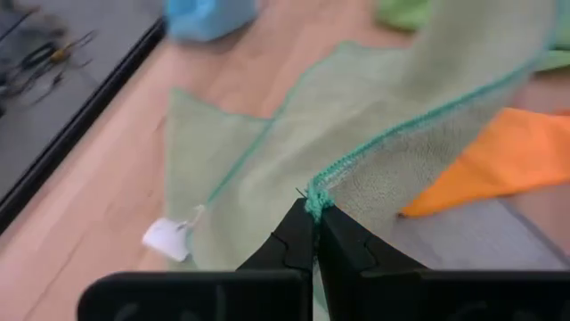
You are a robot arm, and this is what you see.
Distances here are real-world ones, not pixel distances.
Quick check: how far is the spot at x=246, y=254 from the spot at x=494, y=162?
10.6 in
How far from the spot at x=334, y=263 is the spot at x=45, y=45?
118.3 in
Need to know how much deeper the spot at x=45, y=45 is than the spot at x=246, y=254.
75.7 in
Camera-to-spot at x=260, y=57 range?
17.8 in
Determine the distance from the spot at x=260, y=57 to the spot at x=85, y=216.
12.9 in
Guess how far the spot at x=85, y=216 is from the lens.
14.0 in
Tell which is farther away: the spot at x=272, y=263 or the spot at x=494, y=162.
the spot at x=494, y=162
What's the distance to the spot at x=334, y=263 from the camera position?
3.0 in
